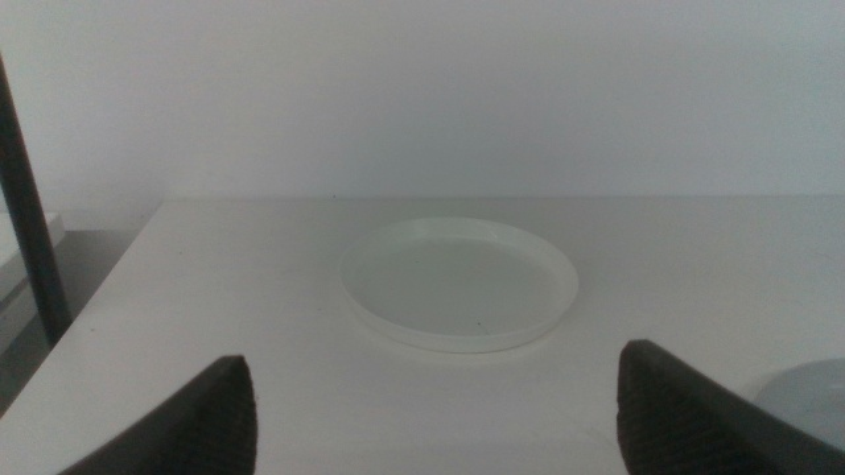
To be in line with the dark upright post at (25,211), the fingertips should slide 26.4 cm left.
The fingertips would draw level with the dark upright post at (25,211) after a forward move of 27.7 cm.
